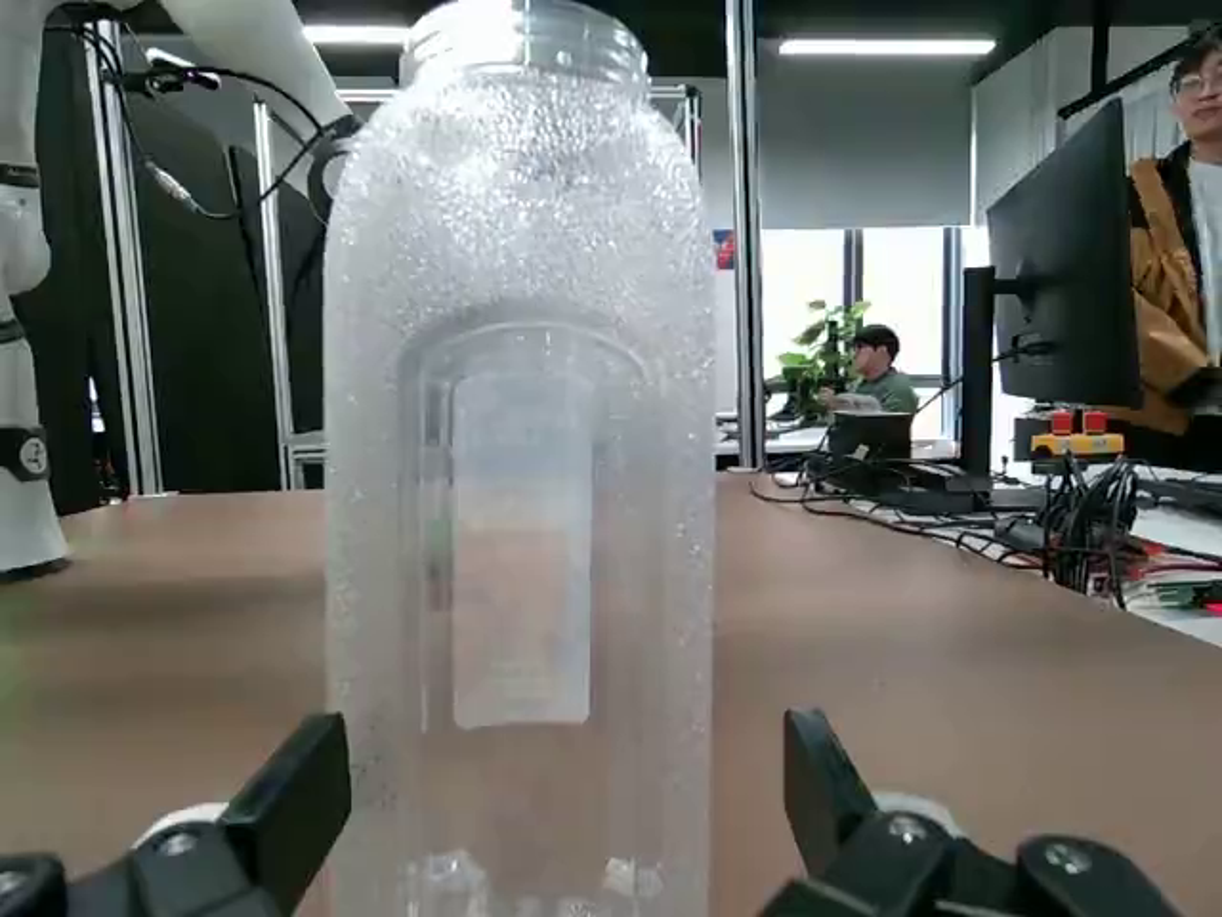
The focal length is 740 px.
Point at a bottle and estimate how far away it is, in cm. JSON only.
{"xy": [520, 247], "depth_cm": 13.9}
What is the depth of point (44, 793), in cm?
32.5
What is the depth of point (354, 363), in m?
0.139
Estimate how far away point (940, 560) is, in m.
0.698
